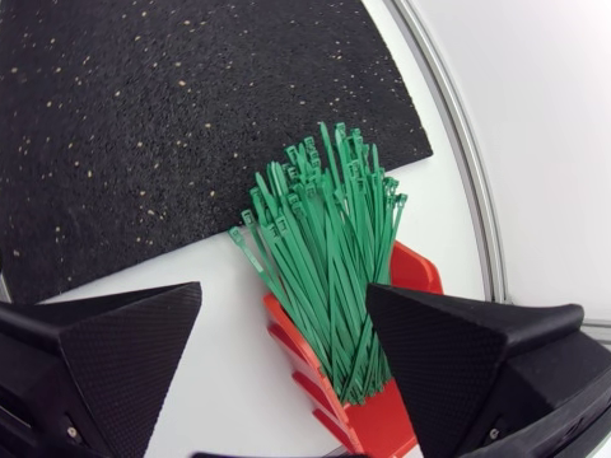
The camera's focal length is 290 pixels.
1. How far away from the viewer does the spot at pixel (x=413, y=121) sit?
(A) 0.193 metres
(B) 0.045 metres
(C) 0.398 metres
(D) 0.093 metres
C
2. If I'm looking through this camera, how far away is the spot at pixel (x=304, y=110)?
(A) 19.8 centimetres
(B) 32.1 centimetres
B
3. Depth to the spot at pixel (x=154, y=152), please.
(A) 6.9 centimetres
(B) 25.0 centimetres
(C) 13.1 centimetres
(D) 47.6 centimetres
B
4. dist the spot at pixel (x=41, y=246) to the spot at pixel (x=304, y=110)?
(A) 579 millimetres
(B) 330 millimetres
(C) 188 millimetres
B
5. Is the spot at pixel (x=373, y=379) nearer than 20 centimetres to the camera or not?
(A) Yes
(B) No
B
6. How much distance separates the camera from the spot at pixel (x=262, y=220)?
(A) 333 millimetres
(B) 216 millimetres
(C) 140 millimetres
B
